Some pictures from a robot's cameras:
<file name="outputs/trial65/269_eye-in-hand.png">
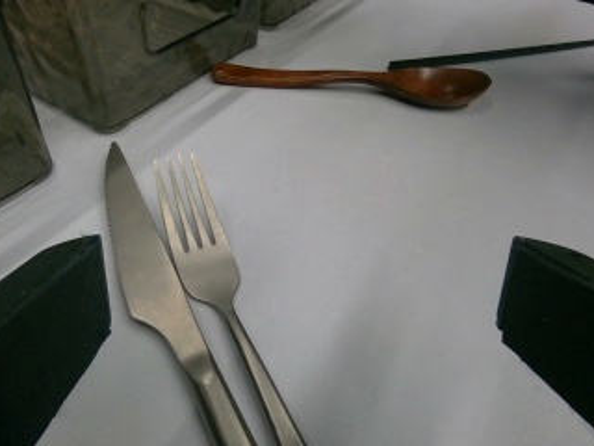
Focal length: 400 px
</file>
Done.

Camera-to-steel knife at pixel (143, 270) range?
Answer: Looking through the camera, the steel knife at pixel (143, 270) is about 6.1 inches away.
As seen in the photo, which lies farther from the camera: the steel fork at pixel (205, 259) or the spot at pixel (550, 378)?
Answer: Of the pair the steel fork at pixel (205, 259) and the spot at pixel (550, 378), the one farther out is the steel fork at pixel (205, 259).
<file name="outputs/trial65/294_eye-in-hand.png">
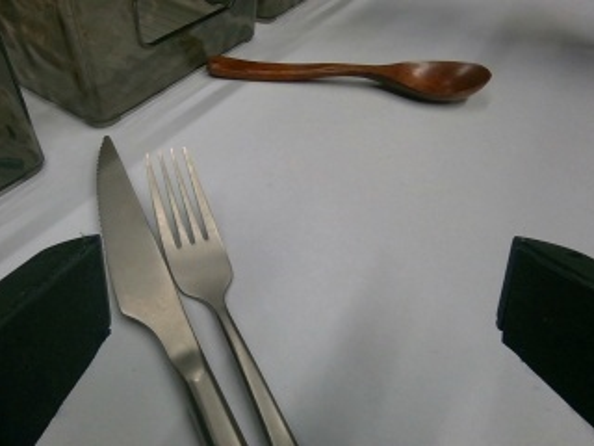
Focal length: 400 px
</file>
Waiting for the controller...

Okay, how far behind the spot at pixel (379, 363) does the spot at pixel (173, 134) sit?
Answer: The camera's distance to the spot at pixel (173, 134) is greater than its distance to the spot at pixel (379, 363) by 2.5 inches.
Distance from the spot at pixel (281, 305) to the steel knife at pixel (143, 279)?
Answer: distance from the steel knife at pixel (143, 279) to the spot at pixel (281, 305) is roughly 2.1 inches
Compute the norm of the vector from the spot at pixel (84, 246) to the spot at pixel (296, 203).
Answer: distance from the spot at pixel (84, 246) to the spot at pixel (296, 203) is roughly 5.1 inches
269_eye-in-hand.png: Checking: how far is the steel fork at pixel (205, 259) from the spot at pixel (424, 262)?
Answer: The direct distance between the steel fork at pixel (205, 259) and the spot at pixel (424, 262) works out to 3.9 inches.
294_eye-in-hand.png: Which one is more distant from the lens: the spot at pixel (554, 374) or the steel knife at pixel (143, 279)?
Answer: Comparing the spot at pixel (554, 374) with the steel knife at pixel (143, 279), the object at greater depth is the steel knife at pixel (143, 279).
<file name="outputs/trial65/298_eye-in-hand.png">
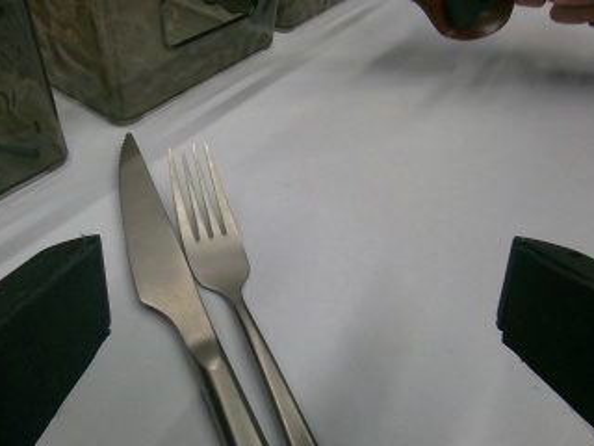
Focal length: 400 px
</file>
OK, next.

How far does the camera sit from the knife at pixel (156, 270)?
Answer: The image puts the knife at pixel (156, 270) at a depth of 6.0 inches.
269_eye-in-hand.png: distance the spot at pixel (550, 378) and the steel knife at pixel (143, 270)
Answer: The spot at pixel (550, 378) and the steel knife at pixel (143, 270) are 5.2 inches apart.
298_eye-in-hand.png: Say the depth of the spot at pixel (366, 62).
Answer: Along the camera's viewing axis, the spot at pixel (366, 62) is 12.1 inches out.
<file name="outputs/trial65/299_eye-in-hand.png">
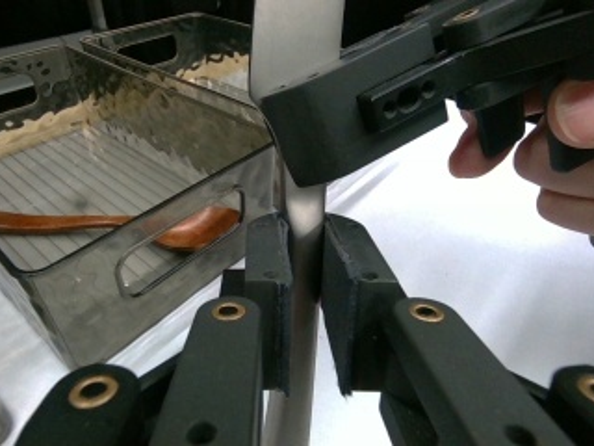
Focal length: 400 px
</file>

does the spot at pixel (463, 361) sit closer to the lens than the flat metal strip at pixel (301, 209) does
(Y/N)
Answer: Y
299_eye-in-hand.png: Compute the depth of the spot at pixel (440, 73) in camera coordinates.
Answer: The spot at pixel (440, 73) sits 3.6 inches from the camera.
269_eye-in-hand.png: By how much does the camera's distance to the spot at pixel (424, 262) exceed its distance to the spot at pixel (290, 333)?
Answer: Relative to the spot at pixel (290, 333), the spot at pixel (424, 262) is further back by 1.3 inches.
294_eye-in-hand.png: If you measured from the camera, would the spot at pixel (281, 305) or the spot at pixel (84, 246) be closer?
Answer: In the depth comparison of the spot at pixel (281, 305) and the spot at pixel (84, 246), the closer one is the spot at pixel (84, 246).
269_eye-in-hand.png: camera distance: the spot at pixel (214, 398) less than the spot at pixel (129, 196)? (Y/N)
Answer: Y
